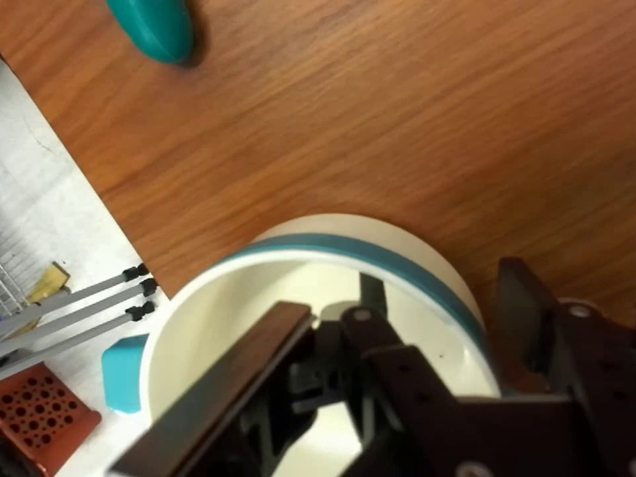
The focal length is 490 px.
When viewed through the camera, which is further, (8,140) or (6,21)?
(8,140)

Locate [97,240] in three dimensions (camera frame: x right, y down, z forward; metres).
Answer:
(-0.504, 0.005, 1.172)

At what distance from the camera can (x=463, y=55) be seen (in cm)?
18.1

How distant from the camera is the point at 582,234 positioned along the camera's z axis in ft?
0.622

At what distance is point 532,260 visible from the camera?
198mm

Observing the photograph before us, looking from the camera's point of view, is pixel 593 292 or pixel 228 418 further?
pixel 593 292

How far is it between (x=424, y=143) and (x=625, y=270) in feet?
0.320

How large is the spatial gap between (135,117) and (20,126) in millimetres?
1083

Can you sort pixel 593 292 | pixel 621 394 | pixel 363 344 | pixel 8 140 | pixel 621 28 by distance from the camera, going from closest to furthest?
pixel 621 394 < pixel 363 344 < pixel 621 28 < pixel 593 292 < pixel 8 140

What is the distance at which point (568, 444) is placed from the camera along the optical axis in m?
0.082

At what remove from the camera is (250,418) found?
0.093m

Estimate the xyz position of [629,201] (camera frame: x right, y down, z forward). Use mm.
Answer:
(122, -15, 181)

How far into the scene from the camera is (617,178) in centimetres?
17.9

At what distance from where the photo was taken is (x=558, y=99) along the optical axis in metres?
0.177

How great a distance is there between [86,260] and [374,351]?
122.6cm

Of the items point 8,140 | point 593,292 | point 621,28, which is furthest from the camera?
point 8,140

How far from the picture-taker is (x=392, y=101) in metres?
0.193

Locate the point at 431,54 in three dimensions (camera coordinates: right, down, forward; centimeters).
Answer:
(4.4, -7.1, 18.4)

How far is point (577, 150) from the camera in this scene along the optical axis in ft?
0.592

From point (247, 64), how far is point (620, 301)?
0.184m

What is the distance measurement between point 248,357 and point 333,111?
0.404 feet

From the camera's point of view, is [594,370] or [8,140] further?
[8,140]
